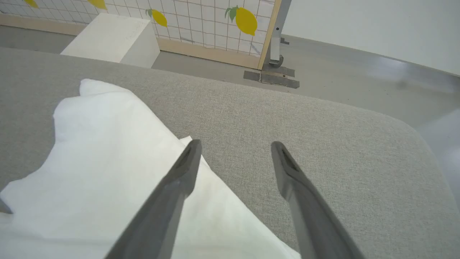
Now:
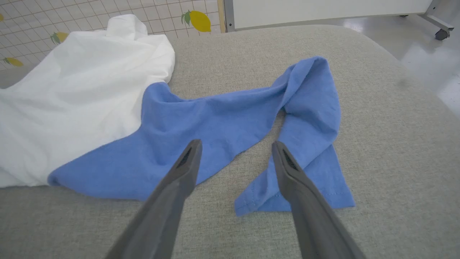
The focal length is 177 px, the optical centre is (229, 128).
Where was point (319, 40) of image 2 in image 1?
[391, 169]
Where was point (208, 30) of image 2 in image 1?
[251, 33]
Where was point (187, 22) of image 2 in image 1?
[231, 18]
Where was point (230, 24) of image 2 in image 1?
[277, 28]
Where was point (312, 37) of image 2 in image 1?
[385, 160]
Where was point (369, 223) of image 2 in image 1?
out of view
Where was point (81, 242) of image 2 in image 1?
out of view
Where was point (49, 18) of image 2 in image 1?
out of view
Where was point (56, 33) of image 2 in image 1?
out of view
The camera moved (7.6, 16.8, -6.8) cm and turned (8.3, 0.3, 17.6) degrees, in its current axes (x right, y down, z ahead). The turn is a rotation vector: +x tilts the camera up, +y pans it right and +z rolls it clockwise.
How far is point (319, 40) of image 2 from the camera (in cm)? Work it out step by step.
Same point in image 1: (391, 169)
Lens distortion: too large to triangulate
Depth: about 29.5 cm
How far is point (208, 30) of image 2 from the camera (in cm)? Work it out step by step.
Same point in image 1: (251, 33)
Lens distortion: small
Without the rotation = (251, 33) rotated by (-8.3, -0.3, -17.6) degrees = (225, 62)
Parallax in y = 62 - 30 = 32 px
Pixels from centre = 62 - 128 = -66 px
Depth = (focal length * move down - pixels from centre * move ahead) / parallax = (177 * 16.8 - (-66) * (-6.8)) / 32 = (2973.6 - 448.8) / 32 = 2524.8 / 32 = 78.9 cm
